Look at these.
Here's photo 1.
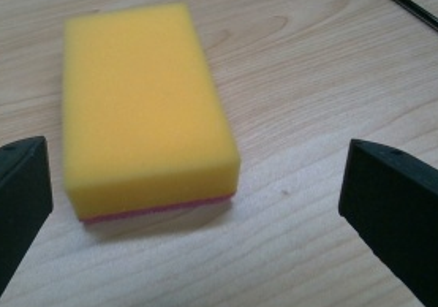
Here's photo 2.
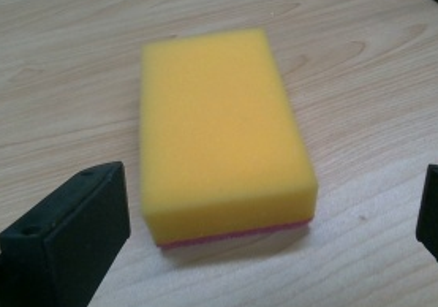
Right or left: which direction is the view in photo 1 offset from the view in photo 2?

Right

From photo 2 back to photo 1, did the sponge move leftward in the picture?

Yes

